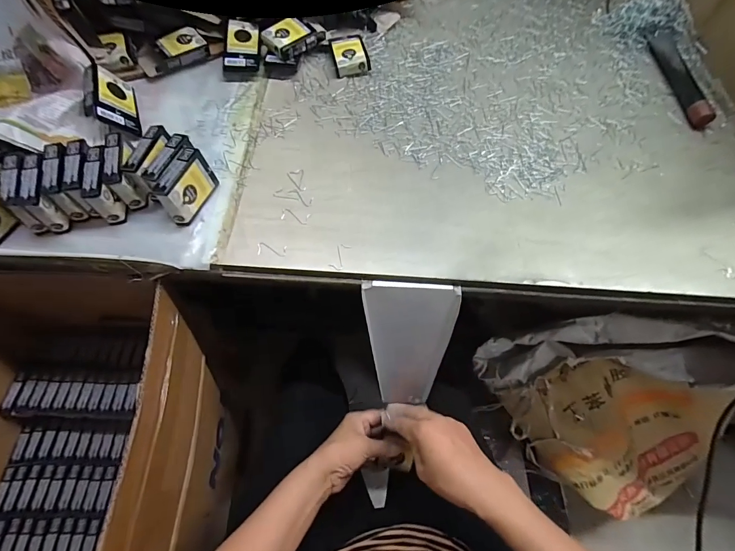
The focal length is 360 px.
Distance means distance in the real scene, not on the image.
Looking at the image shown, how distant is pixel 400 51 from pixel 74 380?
79.1cm

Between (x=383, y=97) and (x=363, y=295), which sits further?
(x=383, y=97)

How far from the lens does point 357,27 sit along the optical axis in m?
0.621

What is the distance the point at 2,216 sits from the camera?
41.3cm

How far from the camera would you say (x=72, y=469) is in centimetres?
59.8

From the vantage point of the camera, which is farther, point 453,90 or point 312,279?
point 453,90

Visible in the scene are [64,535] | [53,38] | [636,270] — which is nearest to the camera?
[636,270]

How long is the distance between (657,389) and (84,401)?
46.10 inches

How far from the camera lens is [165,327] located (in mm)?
434

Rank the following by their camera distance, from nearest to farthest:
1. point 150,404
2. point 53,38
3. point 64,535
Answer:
point 150,404 < point 53,38 < point 64,535

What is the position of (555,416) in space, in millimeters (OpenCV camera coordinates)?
(389, 292, 738)

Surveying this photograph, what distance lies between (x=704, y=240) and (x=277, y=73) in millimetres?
647

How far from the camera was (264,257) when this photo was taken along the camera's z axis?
42.7 cm

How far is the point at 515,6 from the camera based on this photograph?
2.222 ft

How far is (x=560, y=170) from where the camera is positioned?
19.47 inches

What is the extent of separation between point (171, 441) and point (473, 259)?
425 millimetres

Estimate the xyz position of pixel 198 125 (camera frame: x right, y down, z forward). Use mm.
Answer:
(-246, -218, 517)

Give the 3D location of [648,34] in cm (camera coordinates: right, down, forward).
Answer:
(48.5, -41.7, 61.5)

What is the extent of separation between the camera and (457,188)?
47.6 centimetres

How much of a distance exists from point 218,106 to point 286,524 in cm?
55.6

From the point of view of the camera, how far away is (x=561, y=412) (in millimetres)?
755

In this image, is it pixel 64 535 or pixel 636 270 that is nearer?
pixel 636 270

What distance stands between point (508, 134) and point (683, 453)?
35.01 inches
